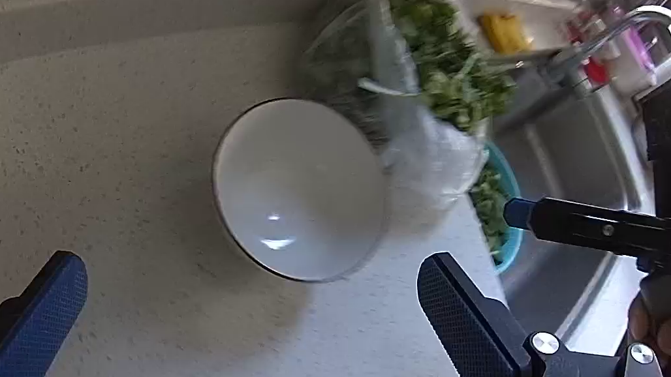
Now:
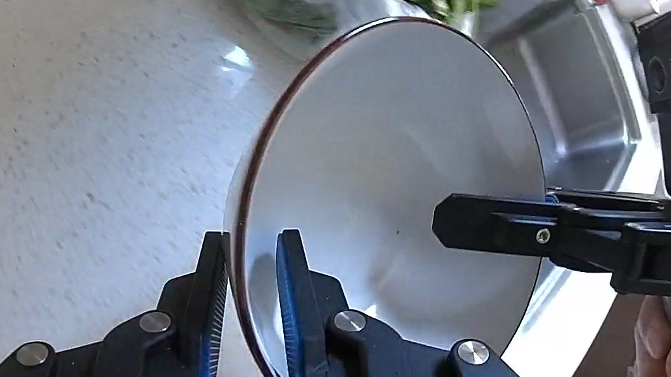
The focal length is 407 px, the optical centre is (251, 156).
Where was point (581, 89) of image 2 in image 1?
[585, 168]
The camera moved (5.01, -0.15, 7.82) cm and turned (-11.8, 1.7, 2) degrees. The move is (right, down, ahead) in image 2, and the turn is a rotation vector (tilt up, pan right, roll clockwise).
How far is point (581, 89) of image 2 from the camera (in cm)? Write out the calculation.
In image 1: (585, 168)
Lens distortion: too large to triangulate
Estimated depth ≈ 80.7 cm
